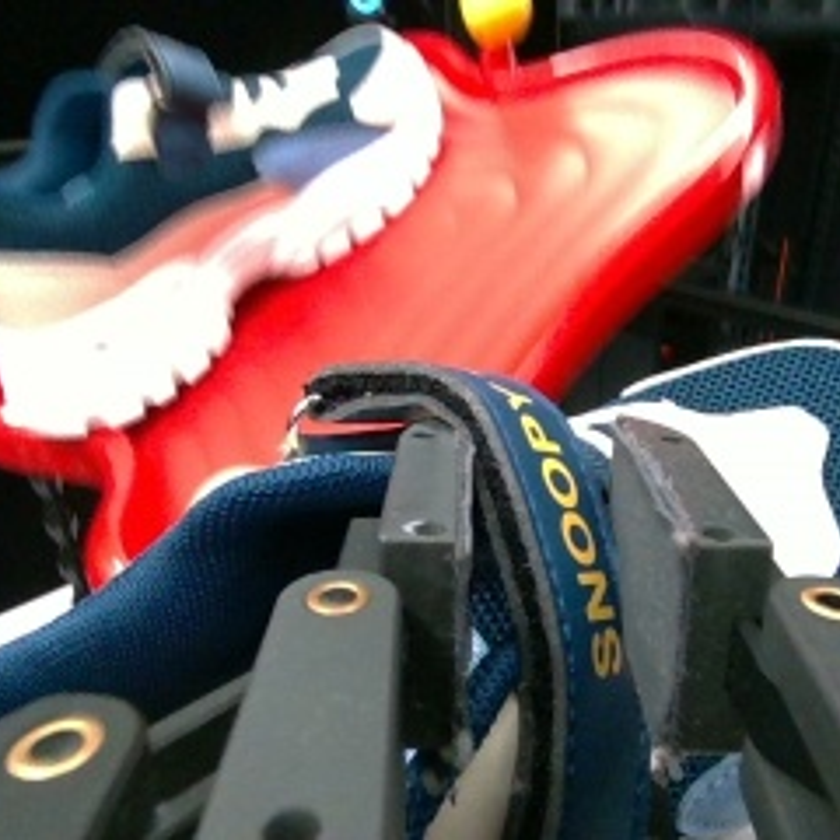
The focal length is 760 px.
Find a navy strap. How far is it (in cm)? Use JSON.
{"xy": [582, 761], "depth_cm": 8.6}
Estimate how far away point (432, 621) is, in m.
0.074
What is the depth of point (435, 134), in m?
0.334
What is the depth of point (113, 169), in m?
0.258
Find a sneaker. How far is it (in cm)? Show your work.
Position in the image: (201, 183)
Edge pixels: (84, 70), (230, 309)
Size in the image = √((230 - 84)² + (309 - 70)²) = 280 px
True size ≈ 10.7 cm
Distance from the camera = focal length × true size / size in the image = 760 × 10.7 / 280 = 29.0 cm
